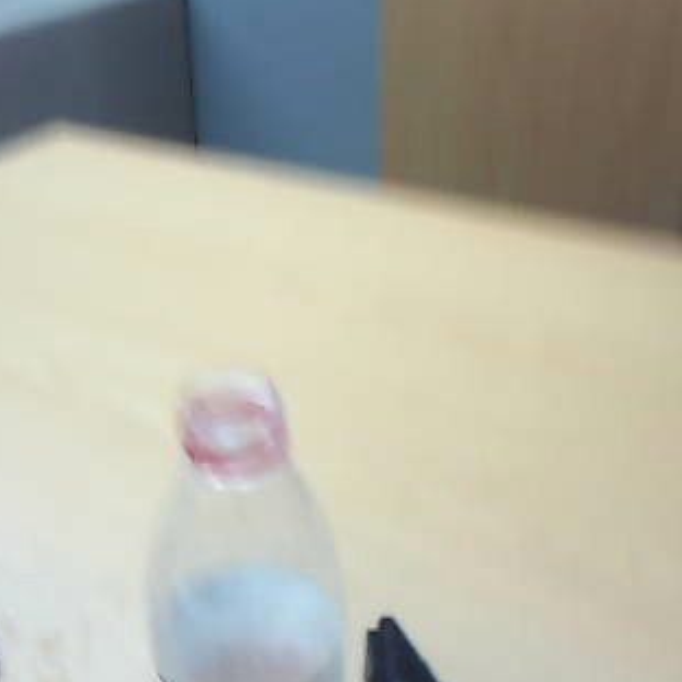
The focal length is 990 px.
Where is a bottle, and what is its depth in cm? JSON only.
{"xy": [243, 575], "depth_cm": 29.8}
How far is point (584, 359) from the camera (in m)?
0.73
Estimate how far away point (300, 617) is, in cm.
30.4
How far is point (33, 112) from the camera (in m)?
1.99
